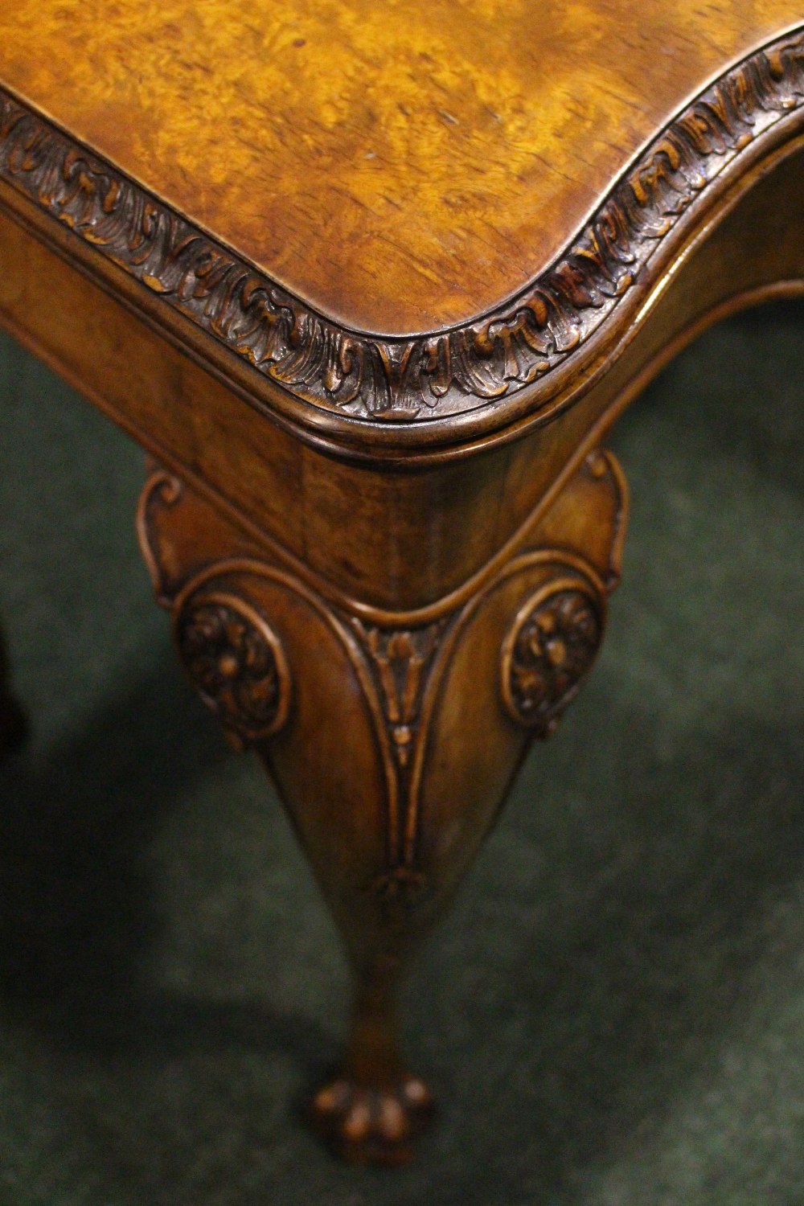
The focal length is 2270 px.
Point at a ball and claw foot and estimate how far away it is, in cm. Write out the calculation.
Position in the image: (371, 1119)
Endpoints: (311, 1119), (428, 1119)
Size in the image = 428 - 311 = 117 px
Real size: about 7.4 cm
Distance = focal length * real size / size in the image = 2270 * 7.4 / 117 = 143.6 cm
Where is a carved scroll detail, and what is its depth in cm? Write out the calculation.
Position in the image: (405, 735)
Endpoints: (400, 629), (403, 908)
Size in the image = sqrt((403 - 400)^2 + (908 - 629)^2) = 279 px
Real size: about 13.5 cm
Distance = focal length * real size / size in the image = 2270 * 13.5 / 279 = 109.8 cm
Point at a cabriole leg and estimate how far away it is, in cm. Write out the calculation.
Position in the image: (385, 732)
Endpoints: (366, 1157), (395, 617)
Size in the image = sqrt((395 - 366)^2 + (1157 - 617)^2) = 541 px
Real size: about 27.2 cm
Distance = focal length * real size / size in the image = 2270 * 27.2 / 541 = 114.1 cm
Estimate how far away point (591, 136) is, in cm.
106.9
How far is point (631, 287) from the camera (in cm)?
105.4
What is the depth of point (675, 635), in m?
1.780
